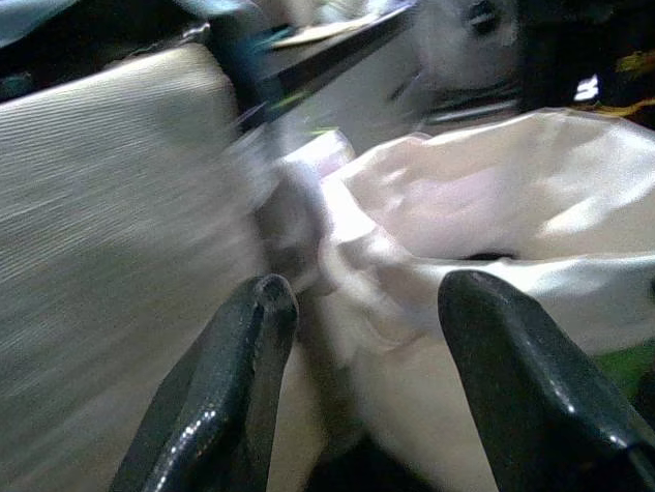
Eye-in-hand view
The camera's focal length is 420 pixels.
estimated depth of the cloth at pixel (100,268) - 19 centimetres
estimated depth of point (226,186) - 27 centimetres
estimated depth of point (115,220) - 20 centimetres
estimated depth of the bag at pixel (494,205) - 63 centimetres
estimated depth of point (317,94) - 83 centimetres
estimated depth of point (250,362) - 7 centimetres
